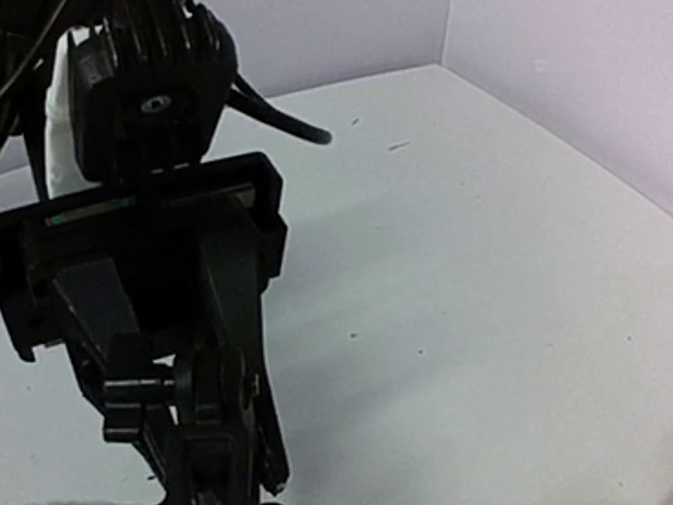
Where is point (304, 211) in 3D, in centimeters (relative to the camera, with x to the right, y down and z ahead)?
(-2.7, -3.5, 53.1)

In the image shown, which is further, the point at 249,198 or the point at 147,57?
the point at 249,198

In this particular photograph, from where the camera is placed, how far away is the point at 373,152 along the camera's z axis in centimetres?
61.3

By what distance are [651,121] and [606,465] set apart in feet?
1.296

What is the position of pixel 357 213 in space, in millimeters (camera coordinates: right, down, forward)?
(18, -33, 532)

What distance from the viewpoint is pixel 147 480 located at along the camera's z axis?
32.6 centimetres

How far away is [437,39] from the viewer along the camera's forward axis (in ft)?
2.693

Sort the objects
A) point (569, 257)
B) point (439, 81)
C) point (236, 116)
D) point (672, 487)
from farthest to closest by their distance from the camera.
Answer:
point (439, 81), point (236, 116), point (569, 257), point (672, 487)

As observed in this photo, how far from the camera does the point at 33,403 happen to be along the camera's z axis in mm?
357

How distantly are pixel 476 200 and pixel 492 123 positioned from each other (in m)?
0.166

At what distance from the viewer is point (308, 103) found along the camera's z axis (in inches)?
27.23

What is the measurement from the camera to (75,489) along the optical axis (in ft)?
1.032

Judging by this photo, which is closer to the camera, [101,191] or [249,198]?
[101,191]

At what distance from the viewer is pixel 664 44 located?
0.551 meters

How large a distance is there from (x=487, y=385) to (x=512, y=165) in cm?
29.0

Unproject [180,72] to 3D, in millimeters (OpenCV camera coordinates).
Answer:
(-33, -39, 128)

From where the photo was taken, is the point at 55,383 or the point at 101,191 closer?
the point at 101,191

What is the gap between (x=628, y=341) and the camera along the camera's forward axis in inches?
17.31

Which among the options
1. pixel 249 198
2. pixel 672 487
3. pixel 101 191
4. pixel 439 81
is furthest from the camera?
pixel 439 81

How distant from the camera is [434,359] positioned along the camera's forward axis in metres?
0.413

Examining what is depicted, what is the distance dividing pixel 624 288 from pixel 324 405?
0.912 feet

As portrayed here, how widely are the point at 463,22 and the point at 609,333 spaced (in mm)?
495

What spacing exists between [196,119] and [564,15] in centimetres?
62.0
